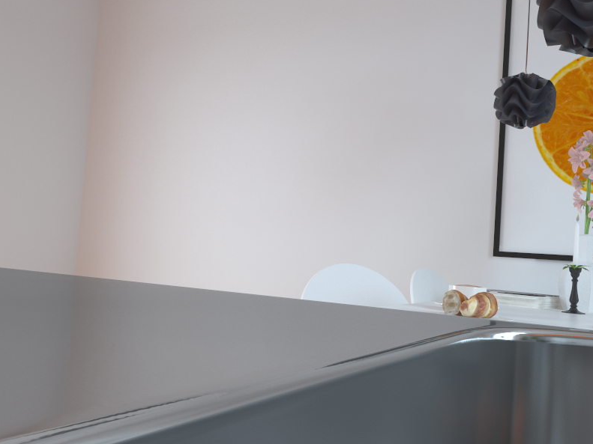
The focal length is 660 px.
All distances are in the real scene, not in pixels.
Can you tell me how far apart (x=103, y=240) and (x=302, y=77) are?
56.1 inches

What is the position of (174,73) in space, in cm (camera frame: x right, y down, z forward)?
(-64, -78, 346)

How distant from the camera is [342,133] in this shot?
2.95 metres

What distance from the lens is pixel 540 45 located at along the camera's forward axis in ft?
8.39

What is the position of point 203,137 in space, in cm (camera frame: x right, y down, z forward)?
(-47, -42, 333)

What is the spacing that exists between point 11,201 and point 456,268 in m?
2.18

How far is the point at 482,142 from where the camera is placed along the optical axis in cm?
265

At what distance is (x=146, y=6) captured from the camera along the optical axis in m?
3.59

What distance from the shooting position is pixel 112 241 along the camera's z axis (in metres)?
3.57

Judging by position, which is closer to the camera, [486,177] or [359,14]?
[486,177]

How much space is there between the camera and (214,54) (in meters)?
3.34

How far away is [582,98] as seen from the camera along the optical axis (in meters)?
2.47

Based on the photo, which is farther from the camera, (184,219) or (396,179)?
(184,219)

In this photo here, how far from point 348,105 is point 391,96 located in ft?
0.66

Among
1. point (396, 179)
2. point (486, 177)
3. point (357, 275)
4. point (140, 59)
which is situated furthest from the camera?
point (140, 59)

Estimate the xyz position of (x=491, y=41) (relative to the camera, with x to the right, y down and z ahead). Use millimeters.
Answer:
(785, -728, 2662)

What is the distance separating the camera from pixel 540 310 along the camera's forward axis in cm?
196

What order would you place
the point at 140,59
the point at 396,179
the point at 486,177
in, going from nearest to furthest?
the point at 486,177, the point at 396,179, the point at 140,59

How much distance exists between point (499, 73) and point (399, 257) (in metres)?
0.84

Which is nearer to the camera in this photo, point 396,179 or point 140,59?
point 396,179

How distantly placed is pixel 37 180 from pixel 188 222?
0.83 meters

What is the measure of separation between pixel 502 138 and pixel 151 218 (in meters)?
1.81

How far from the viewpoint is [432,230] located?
2.72 m
